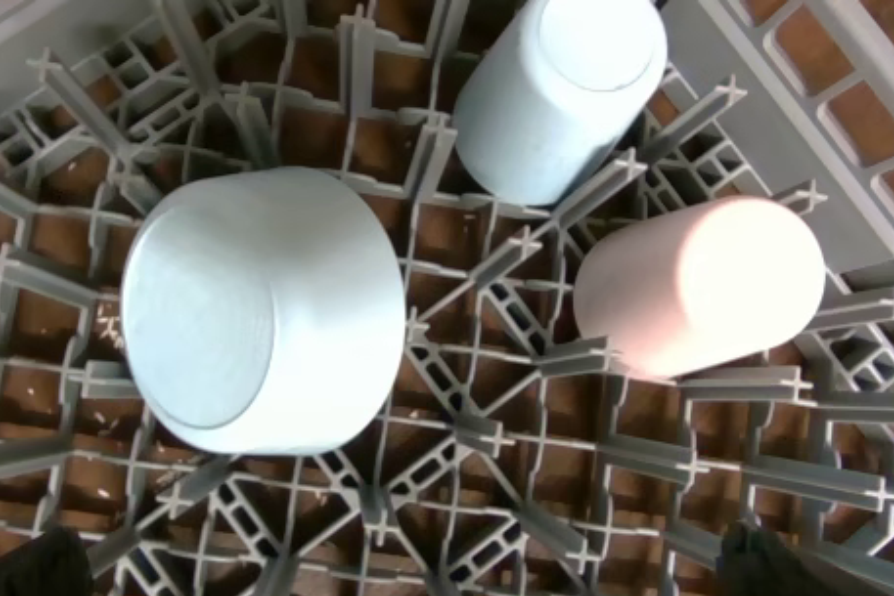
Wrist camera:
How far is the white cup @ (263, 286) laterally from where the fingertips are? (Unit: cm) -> left: 4 centimetres
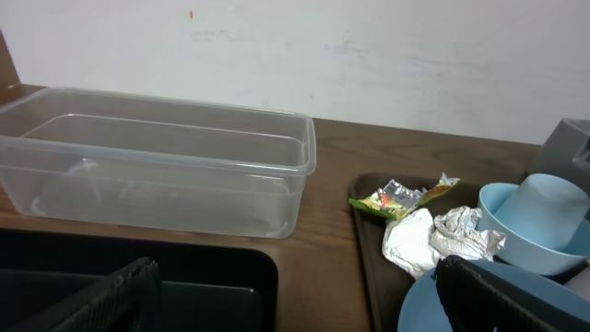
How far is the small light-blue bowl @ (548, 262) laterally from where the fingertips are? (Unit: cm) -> right: 25 centimetres
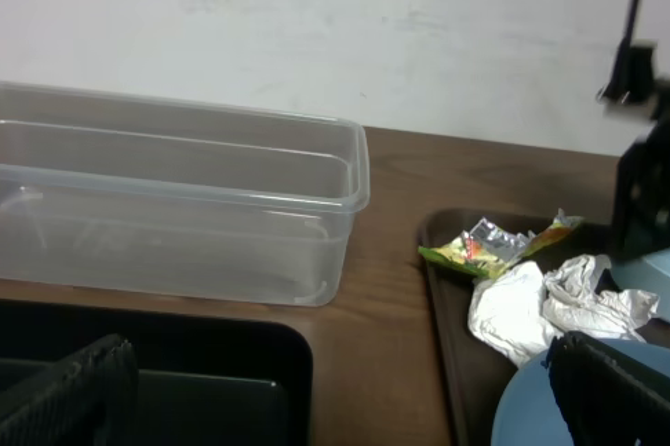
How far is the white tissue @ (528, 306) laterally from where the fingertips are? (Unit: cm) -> right: 13 centimetres
